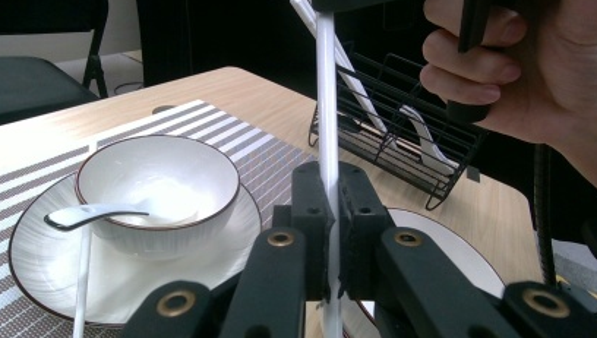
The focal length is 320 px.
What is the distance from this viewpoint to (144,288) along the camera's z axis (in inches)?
9.29

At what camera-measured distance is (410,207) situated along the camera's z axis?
41.0 centimetres

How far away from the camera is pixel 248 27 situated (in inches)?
50.53

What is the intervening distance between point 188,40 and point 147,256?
1.45 metres

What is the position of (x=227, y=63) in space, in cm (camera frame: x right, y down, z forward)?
(-32.0, -47.5, 142.4)

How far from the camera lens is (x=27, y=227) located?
0.23 metres

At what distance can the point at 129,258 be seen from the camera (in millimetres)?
255

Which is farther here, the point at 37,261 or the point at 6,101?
the point at 6,101

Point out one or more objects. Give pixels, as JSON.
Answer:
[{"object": "white chopstick", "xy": [325, 103]}]

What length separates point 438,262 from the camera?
0.06 m

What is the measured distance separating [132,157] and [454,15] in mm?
255

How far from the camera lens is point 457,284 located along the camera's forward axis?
0.06 m

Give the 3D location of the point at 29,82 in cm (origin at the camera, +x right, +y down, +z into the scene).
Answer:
(-73.9, -23.8, 85.9)

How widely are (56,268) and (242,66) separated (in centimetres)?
127.1

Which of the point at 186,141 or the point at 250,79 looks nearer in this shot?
the point at 186,141

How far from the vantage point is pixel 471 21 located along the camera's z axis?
13.6 centimetres

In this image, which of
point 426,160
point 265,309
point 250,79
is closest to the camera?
point 265,309

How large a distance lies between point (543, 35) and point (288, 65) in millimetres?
1145
